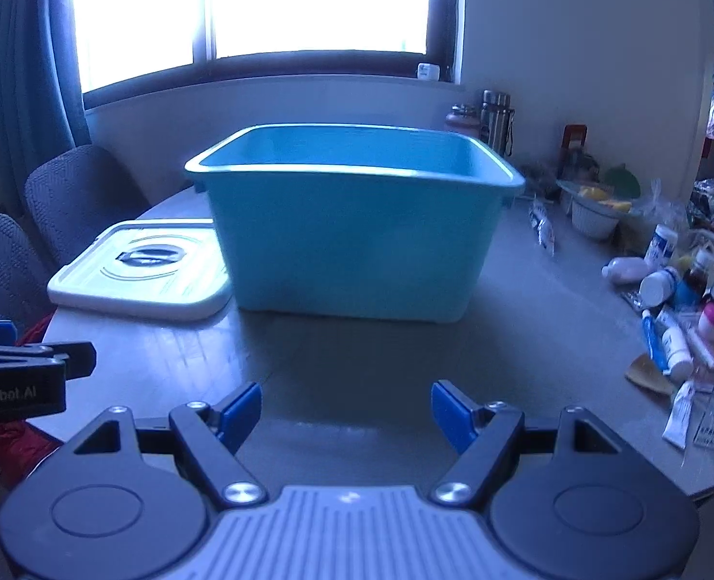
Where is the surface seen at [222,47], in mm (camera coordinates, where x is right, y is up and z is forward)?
(-407, 754, 871)

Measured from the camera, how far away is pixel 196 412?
0.084 meters

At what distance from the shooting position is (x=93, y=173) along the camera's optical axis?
0.809 metres

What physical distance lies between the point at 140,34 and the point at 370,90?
2.777 feet

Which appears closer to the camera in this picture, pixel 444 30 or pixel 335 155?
pixel 335 155

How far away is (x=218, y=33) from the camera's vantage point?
2.755 ft

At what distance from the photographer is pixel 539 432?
0.261 feet

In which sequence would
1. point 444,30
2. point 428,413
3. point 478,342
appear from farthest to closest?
point 444,30 → point 478,342 → point 428,413

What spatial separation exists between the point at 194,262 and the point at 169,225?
155mm

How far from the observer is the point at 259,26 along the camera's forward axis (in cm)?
83.8

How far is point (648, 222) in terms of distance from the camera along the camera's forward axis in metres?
0.542

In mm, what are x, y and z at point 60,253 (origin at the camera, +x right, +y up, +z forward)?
(-738, 98, 673)

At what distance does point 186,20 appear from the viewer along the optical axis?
79.8 centimetres

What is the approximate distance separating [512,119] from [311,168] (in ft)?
2.251

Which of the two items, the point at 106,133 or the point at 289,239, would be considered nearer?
the point at 289,239

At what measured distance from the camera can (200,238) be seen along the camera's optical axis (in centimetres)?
51.6

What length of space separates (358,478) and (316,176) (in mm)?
235

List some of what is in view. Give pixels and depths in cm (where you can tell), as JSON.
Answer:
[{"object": "turquoise plastic bin", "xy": [352, 247], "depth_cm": 32.8}, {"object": "bright window", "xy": [255, 21]}]
